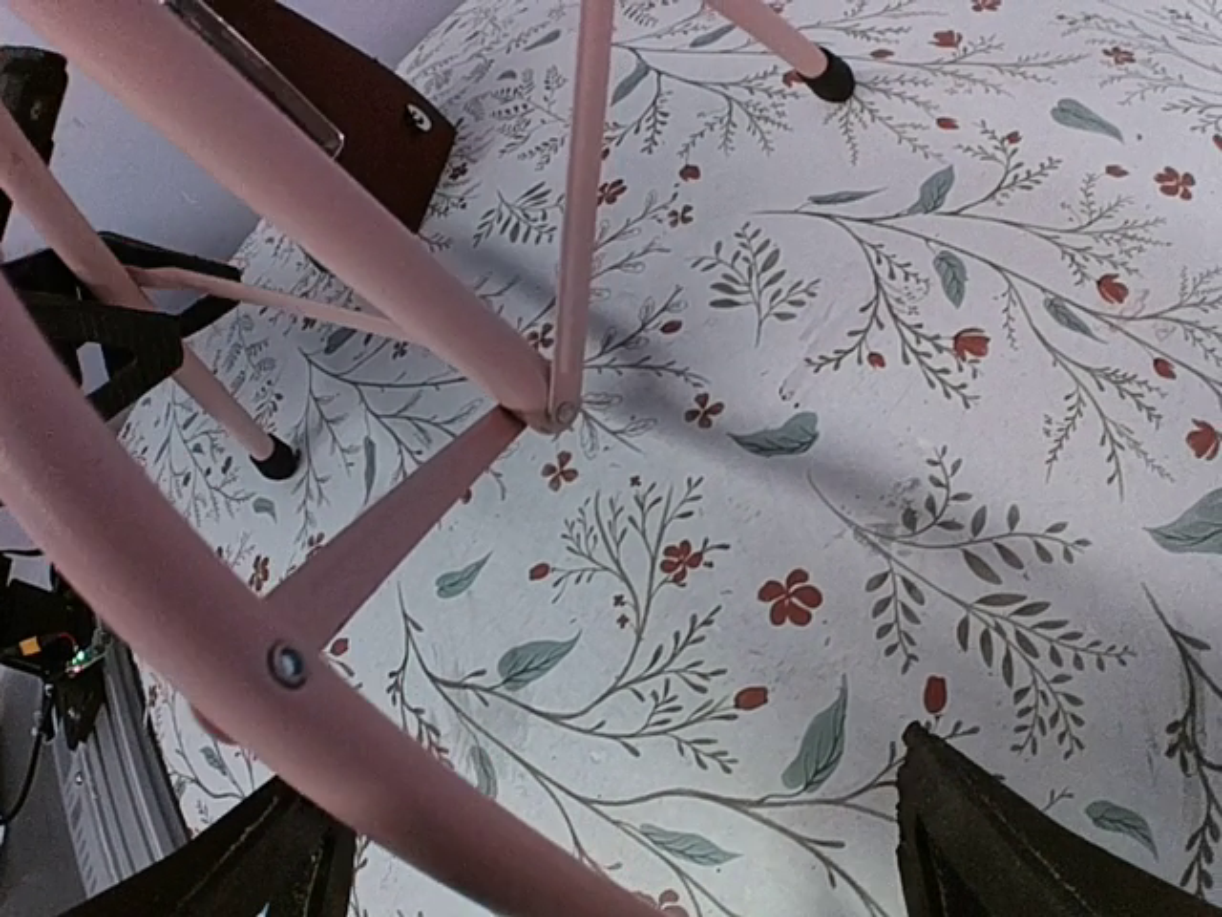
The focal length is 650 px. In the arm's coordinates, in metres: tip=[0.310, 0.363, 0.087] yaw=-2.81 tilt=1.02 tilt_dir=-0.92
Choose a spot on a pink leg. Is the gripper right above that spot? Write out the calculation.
Pink leg: at (128, 46)
Going straight down, the gripper lands at: (622, 787)
Offset right in the image ≈ -0.040 m
Offset up in the image ≈ 0.102 m
Image right, in the arm's axes = (cos(yaw), sin(yaw)) = (cos(-2.81), sin(-2.81)) = (-0.946, -0.326)
Image up, in the arm's axes = (-sin(yaw), cos(yaw)) = (0.326, -0.946)
Move = offset right × image right + offset up × image up = -0.040 × (-0.946, -0.326) + 0.102 × (0.326, -0.946) = (0.071, -0.083) m
Target = tip + move = (0.310, 0.363) + (0.071, -0.083) = (0.381, 0.280) m
Distance to move = √(0.071² + (-0.083)²) = 0.109 m
Lined up (within 0.02 m)? 0.109 ≥ 0.02, so no
